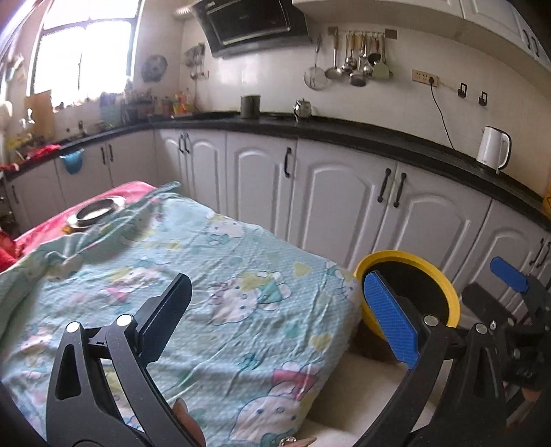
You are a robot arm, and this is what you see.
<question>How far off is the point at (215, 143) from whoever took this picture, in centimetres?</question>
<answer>Roughly 105.7 centimetres</answer>
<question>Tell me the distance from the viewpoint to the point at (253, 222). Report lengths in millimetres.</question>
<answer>Roughly 1125 millimetres</answer>
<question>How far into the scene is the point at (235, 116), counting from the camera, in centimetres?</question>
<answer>Roughly 129.0 centimetres</answer>
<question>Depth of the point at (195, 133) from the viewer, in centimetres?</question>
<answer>Roughly 112.2 centimetres</answer>
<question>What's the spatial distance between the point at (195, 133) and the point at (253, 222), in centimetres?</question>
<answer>Roughly 63.5 centimetres</answer>
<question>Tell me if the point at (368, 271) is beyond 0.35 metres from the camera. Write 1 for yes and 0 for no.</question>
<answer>1</answer>
